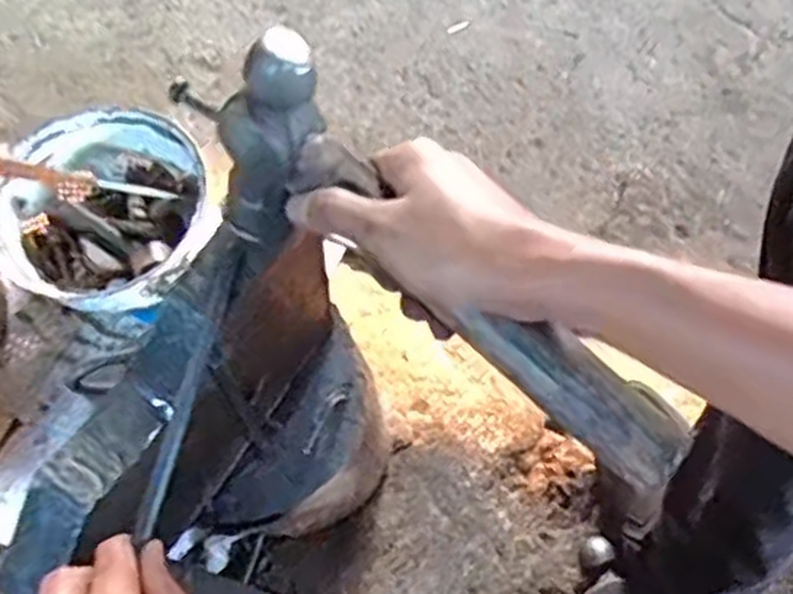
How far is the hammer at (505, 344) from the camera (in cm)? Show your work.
Edge pixels: (244, 62), (662, 487)
Actual size parallel to the image plane ≈ 29.5 cm
Size in the image = √((662 - 244)² + (487 - 62)²) = 596 px
Focal length ≈ 830 px
Depth = focal length × actual size / size in the image = 830 × 29.5 / 596 = 41.1 cm
